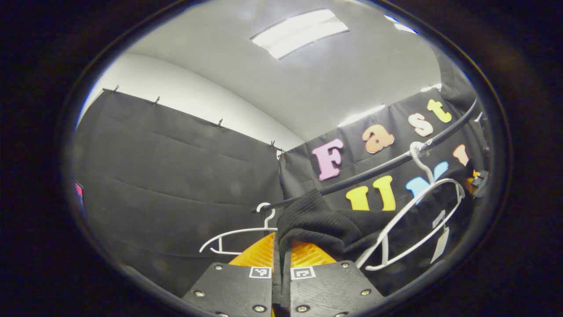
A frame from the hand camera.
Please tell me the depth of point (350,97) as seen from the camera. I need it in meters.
roughly 1.947 meters

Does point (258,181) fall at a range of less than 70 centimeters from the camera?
no

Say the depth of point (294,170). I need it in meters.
roughly 1.282 meters

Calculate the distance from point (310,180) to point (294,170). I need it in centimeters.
roughly 21.7 centimeters

